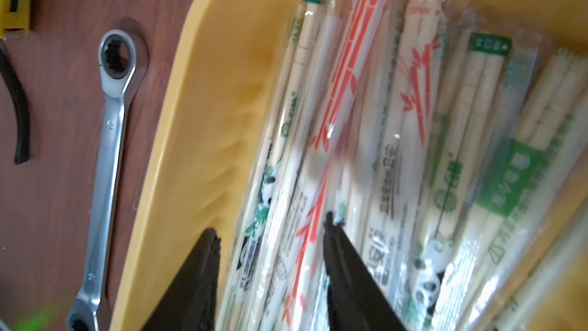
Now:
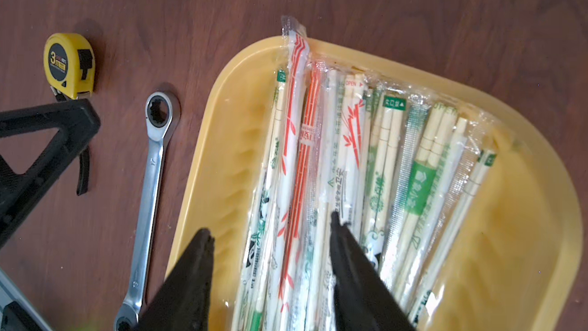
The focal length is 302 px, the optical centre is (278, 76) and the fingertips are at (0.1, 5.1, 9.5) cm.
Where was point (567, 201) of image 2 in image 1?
out of view
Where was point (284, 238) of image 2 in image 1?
[300, 240]
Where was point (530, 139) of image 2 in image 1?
out of view
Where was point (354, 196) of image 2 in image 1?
[411, 187]
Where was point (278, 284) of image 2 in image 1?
[285, 303]
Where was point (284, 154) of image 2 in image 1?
[302, 117]
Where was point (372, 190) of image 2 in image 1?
[438, 178]
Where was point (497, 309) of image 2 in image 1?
out of view
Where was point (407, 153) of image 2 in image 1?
[498, 125]
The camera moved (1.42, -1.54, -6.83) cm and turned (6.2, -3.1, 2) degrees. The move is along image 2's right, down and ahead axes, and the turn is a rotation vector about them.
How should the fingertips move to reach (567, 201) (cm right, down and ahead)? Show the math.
Match in image 1: out of view, so can't triangulate
Depth by eye ≈ 10.4 cm
Right of the camera ≈ 10.0 cm
Down from the camera ≈ 4.0 cm
From the fingertips = (right, down, depth) − fingertips = (10.0, 4.0, 10.4) − (0.1, 5.1, 9.5) = (9.9, -1.1, 0.9) cm
Would the fingertips close on that exact spot? no
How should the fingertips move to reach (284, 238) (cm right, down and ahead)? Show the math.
Match in image 1: (300, 240)
Lens distortion: small
Corrected for the turn = (300, 240) rotated by (-6.2, 3.1, -2) degrees = (325, 285)
Shift in y = 285 − 238 = 47 px
Pixels from centre = 285 − 76 = 209 px
Depth = (focal length × move down − pixels from centre × move ahead) / shift = (302 × (-1.54) − 209 × (-6.83)) / 47 = (-465.08 − (-1427.47)) / 47 = 962.39 / 47 = 20.5 cm
Right of the camera ≈ 0.4 cm
Down from the camera ≈ 10.2 cm
From the fingertips = (right, down, depth) − fingertips = (0.4, 10.2, 20.5) − (0.1, 5.1, 9.5) = (0.3, 5.1, 11.0) cm
Would the fingertips close on that exact spot? no
